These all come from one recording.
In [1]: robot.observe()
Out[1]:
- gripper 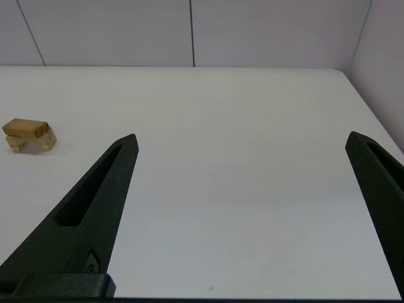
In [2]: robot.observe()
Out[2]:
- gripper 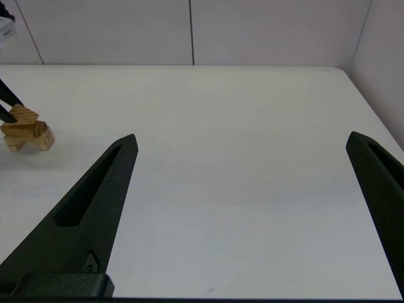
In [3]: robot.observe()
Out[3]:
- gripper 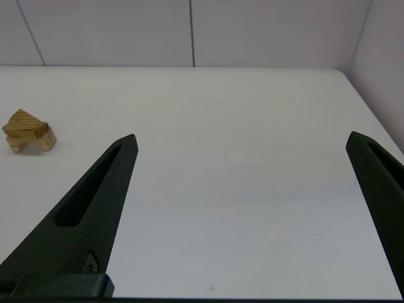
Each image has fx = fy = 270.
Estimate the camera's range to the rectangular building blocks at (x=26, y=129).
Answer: About 0.426 meters
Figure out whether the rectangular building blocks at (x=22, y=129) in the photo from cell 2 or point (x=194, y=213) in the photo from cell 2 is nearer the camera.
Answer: Point (x=194, y=213) in the photo from cell 2
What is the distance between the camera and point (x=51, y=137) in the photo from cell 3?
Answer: About 0.450 meters
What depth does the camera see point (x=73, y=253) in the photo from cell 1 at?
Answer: About 0.070 meters
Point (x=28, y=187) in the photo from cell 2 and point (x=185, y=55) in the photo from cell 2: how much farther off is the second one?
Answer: About 0.286 meters
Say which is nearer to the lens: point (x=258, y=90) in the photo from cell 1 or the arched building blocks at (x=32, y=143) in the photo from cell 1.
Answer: The arched building blocks at (x=32, y=143) in the photo from cell 1
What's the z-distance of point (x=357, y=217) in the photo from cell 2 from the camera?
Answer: About 0.324 meters
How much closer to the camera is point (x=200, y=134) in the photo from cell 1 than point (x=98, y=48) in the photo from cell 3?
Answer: 0.214 meters
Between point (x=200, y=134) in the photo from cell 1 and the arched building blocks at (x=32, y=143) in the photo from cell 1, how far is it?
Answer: About 0.281 meters
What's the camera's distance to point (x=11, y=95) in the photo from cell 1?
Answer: About 0.607 meters
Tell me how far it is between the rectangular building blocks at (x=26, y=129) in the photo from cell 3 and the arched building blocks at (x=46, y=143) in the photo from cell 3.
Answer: About 0.034 meters
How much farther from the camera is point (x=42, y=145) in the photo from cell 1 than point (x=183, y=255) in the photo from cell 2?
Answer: 0.146 meters
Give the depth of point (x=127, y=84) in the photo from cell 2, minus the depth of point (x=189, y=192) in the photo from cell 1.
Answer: 0.250 meters
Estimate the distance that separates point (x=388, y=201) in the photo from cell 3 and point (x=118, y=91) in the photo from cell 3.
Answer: About 0.585 meters
